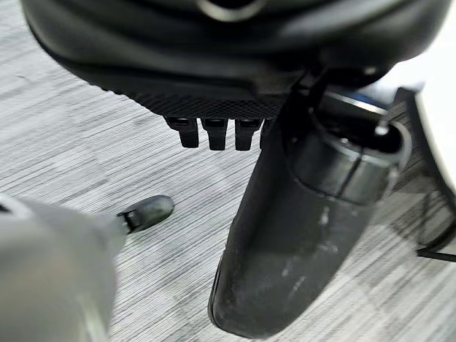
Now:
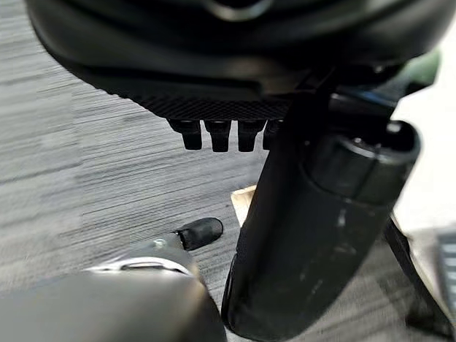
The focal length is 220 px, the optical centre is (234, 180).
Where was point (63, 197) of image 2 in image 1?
[101, 218]
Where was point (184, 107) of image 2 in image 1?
on the gripper
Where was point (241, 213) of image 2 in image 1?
hidden
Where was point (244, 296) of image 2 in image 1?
on the gripper
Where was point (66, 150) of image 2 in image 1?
[86, 168]
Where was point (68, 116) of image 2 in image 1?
[74, 130]
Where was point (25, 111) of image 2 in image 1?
[20, 134]
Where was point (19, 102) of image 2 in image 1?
[9, 124]
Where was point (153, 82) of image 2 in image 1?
on the gripper
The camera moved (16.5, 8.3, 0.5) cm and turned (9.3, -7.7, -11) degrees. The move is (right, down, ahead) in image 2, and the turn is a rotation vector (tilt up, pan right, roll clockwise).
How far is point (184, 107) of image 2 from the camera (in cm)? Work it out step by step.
In image 1: it moves with the camera, so can't triangulate
Depth ≈ 7.9 cm
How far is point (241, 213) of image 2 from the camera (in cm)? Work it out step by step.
In image 1: hidden, so can't triangulate
Depth ≈ 60.0 cm
